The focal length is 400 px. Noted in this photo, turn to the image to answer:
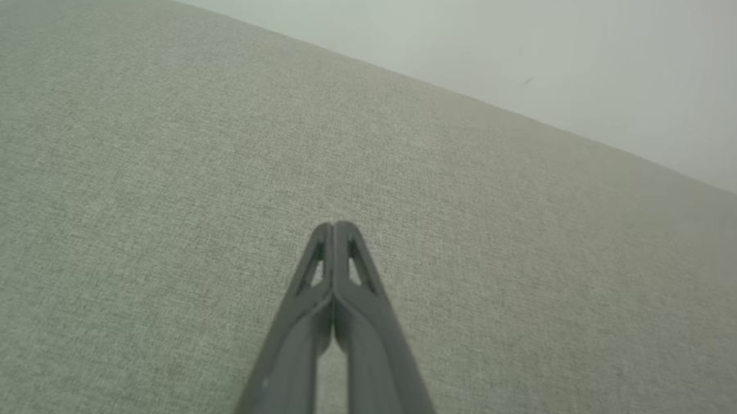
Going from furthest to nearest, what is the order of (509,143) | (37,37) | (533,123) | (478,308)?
(533,123) → (509,143) → (37,37) → (478,308)

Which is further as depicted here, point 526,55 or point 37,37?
point 526,55

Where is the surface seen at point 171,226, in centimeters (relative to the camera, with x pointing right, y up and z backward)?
(-9.6, -0.9, -18.5)

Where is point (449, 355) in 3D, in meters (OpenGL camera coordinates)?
(0.037, -0.070, -0.188)

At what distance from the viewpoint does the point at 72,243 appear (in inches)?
6.41

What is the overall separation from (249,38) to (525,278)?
12.93 inches

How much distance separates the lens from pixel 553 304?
23.3 centimetres

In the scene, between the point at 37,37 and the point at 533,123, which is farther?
the point at 533,123

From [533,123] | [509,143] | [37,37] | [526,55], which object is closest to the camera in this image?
[37,37]

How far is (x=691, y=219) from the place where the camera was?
38.9 cm

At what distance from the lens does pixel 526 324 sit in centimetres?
21.7

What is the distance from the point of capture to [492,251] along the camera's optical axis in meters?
0.247

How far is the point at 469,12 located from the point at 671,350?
49.6cm

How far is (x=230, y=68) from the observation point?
0.316 meters

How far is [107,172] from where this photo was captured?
196mm

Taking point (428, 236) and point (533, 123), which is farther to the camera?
point (533, 123)

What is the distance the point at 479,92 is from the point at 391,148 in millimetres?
414

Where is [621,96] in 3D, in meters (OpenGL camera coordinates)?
(0.386, 0.169, -0.650)

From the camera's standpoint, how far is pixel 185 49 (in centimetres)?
32.0

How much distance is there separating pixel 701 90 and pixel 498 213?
57.8 centimetres

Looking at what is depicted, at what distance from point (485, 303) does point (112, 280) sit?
0.181 m

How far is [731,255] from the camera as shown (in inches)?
14.13

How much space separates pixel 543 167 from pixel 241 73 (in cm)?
26.4
